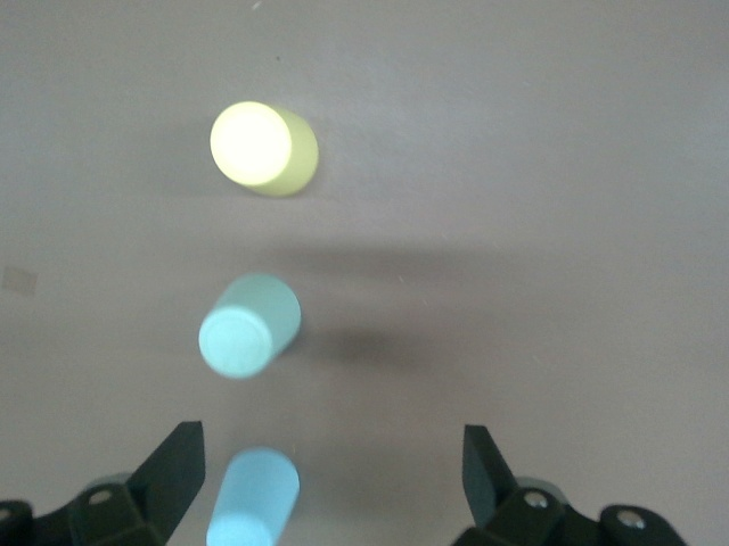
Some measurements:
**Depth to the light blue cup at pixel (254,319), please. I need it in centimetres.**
32.2 centimetres.

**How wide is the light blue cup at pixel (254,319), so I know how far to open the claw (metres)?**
0.065 metres.

